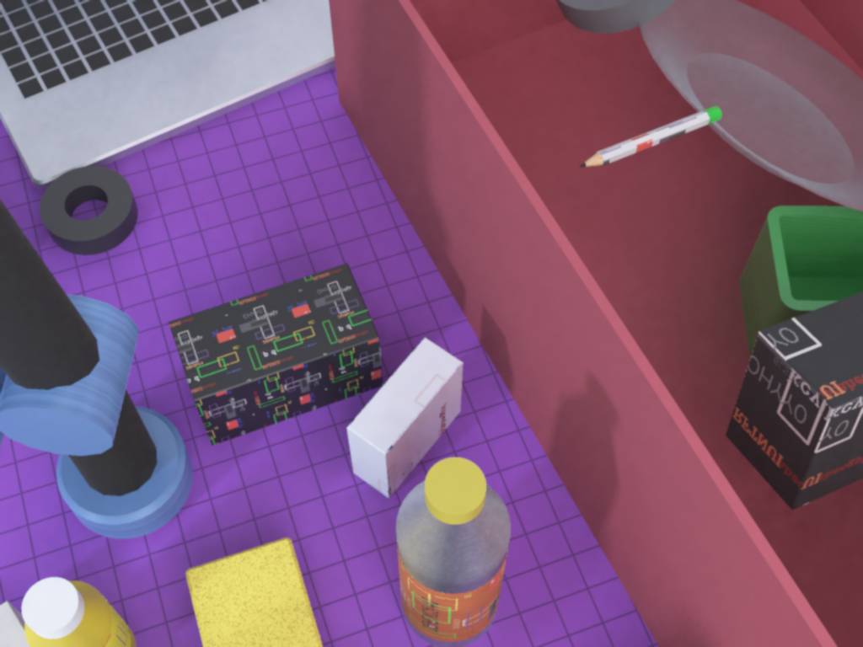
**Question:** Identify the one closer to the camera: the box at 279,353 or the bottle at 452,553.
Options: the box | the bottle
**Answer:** the bottle

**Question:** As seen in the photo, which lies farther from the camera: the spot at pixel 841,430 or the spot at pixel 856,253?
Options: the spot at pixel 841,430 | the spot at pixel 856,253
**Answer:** the spot at pixel 856,253

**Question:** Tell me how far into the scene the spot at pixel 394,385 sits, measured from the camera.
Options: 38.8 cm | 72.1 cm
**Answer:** 72.1 cm

